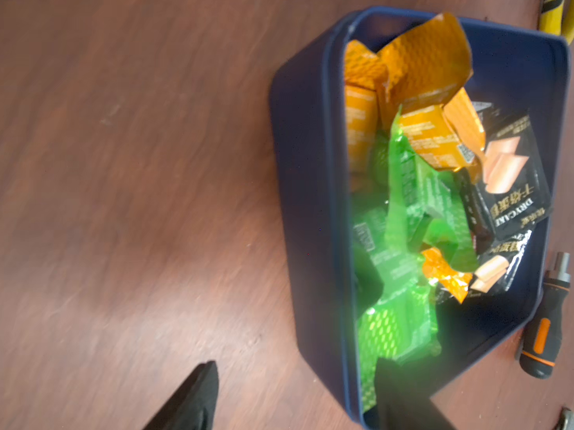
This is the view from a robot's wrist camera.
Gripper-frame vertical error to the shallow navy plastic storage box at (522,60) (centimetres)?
Move 9.7 cm up.
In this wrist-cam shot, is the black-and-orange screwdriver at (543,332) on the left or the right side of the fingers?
Right, that's it.
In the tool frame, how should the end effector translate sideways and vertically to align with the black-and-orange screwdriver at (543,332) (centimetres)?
The gripper should go 33.0 cm right and 20.1 cm down.
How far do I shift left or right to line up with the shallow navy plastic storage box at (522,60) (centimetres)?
My estimate is 14.6 cm right.
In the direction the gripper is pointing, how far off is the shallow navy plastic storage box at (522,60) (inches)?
5.3 in in the pointing direction.
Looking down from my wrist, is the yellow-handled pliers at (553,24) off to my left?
no
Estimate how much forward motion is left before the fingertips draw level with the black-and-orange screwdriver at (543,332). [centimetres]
Around 18.9 cm to go.
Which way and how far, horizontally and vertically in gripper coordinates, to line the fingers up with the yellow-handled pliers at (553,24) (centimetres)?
The alignment correction needed for the yellow-handled pliers at (553,24) in the tool frame is 23.0 cm right and 12.8 cm up.
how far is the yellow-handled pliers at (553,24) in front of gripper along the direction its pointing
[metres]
The yellow-handled pliers at (553,24): 0.224 m.
